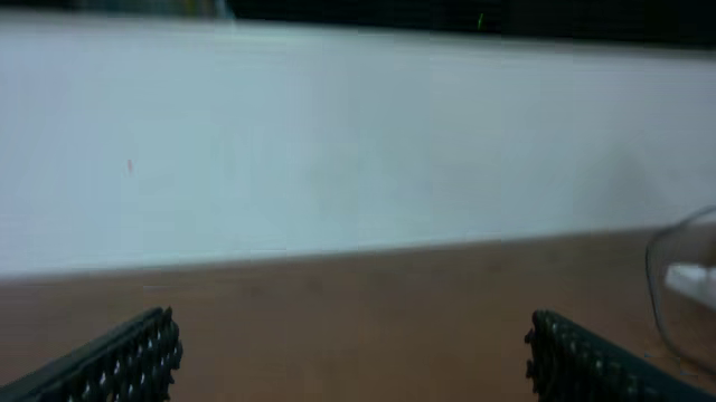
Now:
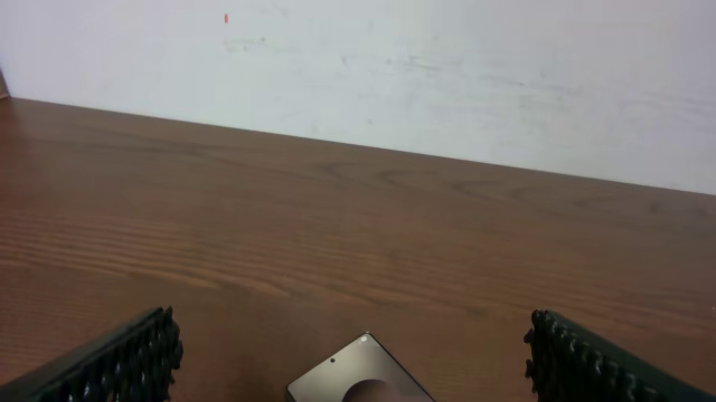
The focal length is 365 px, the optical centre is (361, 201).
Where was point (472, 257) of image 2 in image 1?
[405, 351]
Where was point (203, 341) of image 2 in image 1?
out of view
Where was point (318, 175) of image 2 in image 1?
[247, 303]
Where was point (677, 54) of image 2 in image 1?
[525, 136]
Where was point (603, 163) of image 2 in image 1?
[503, 229]
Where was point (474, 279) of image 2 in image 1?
[410, 374]
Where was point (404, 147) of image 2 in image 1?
[328, 254]
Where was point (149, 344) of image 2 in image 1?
on the gripper
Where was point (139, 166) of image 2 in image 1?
[49, 340]
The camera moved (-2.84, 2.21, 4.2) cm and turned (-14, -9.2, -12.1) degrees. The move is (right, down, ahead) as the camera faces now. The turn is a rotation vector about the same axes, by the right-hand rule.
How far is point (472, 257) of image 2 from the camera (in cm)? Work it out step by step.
Match in image 1: (405, 351)
Lens distortion: small
With the camera's turn undone = (405, 351) rotated by (14, 9.2, 12.1) degrees = (438, 269)
Parallax in x = 438 − 472 = -34 px
Pixels from centre = 438 − 361 = 77 px
Depth = (focal length × move right − pixels from centre × move ahead) ÷ parallax = (365 × (-2.84) − 77 × 4.2) ÷ (-34) = (-1036.6 − 323.4) ÷ (-34) = -1360 ÷ (-34) = 40.0 cm
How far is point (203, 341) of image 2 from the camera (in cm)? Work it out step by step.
Match in image 1: out of view, so can't triangulate
Depth ≈ 26.7 cm
